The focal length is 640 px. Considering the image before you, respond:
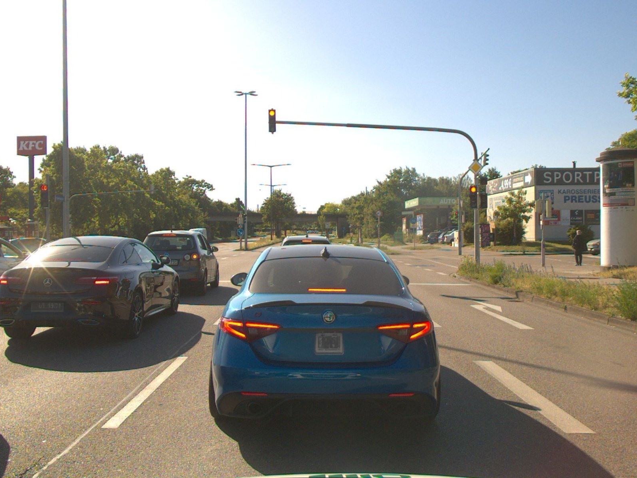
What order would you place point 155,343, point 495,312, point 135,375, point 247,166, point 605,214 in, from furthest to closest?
point 247,166
point 605,214
point 495,312
point 155,343
point 135,375

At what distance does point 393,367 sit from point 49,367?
4.72 m

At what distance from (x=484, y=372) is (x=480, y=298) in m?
9.28

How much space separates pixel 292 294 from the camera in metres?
4.79

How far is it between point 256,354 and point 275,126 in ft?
66.7

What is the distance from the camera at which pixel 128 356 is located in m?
8.07

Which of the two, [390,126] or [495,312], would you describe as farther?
[390,126]

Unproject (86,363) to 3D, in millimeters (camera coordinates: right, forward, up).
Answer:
(-2751, 7674, -1406)

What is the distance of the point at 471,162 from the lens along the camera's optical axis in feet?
80.6

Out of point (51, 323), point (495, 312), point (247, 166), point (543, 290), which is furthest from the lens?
point (247, 166)

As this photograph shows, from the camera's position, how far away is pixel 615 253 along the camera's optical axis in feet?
73.8

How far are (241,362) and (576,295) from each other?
11.1m

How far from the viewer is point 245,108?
61.4m

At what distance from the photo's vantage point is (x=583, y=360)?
8211 mm

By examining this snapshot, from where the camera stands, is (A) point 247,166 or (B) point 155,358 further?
(A) point 247,166

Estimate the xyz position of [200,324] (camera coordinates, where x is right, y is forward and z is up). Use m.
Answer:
(-2.01, 10.99, -1.39)

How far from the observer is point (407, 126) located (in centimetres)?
2474

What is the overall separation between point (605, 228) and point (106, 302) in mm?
19310

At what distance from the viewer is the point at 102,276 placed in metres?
8.71

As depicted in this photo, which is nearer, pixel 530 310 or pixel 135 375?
pixel 135 375

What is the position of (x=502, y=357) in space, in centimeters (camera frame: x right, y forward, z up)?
(239, 835, -146)

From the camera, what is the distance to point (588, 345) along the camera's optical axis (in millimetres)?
9417

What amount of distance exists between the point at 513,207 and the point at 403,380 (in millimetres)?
50357
